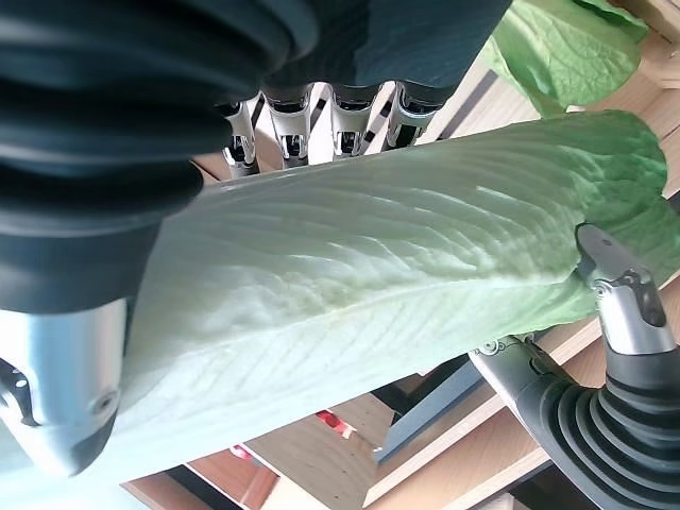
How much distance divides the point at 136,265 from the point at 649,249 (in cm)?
20.7

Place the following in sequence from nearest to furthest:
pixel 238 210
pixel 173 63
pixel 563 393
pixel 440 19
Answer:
1. pixel 173 63
2. pixel 440 19
3. pixel 238 210
4. pixel 563 393

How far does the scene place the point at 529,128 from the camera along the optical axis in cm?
14.9

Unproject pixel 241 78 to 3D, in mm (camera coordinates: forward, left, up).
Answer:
(61, 14, 34)

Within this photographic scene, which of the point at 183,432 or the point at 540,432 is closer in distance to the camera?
the point at 183,432

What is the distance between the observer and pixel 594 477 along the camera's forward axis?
5.64 inches

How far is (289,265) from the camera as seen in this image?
10.2 cm

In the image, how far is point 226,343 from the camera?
9.6cm

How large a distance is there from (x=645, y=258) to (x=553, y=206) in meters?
0.06

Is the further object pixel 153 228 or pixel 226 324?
pixel 226 324

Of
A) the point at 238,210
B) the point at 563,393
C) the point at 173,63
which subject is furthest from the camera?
the point at 563,393

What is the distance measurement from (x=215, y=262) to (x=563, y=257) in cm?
13.0

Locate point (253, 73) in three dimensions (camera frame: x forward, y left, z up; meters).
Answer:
(0.062, 0.013, 0.036)

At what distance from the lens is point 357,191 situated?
0.11 m

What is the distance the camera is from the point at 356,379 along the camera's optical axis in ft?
0.41

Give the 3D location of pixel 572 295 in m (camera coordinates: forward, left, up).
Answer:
(0.145, -0.106, -0.011)

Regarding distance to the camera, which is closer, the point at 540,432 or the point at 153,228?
the point at 153,228

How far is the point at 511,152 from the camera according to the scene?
0.14 m

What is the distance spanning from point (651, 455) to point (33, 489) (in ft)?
0.69

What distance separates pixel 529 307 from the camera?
0.460 feet

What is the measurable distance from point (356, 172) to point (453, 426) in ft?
1.40

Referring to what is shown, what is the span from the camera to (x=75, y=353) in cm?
6.6

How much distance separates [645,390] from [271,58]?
172mm
